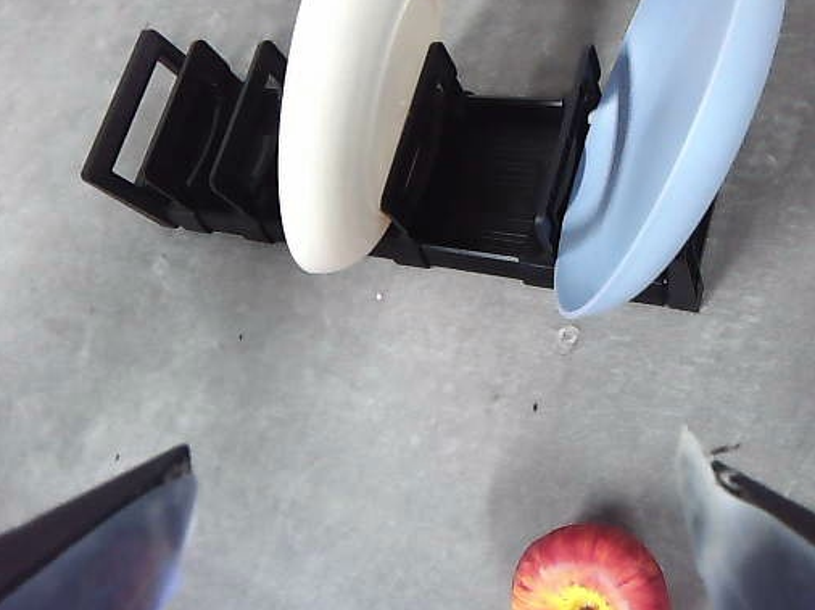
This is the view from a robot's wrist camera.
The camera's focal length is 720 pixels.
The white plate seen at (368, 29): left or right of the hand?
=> left
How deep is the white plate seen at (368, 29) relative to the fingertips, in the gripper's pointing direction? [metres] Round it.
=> 0.22
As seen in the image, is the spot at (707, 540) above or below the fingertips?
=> below
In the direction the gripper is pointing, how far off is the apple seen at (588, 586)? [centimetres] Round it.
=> 14
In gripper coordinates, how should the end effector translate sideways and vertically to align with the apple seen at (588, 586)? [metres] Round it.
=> right by 0.06 and down by 0.15
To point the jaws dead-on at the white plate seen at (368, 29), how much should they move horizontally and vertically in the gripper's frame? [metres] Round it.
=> left by 0.03 and up by 0.08
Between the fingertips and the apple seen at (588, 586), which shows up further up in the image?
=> the fingertips
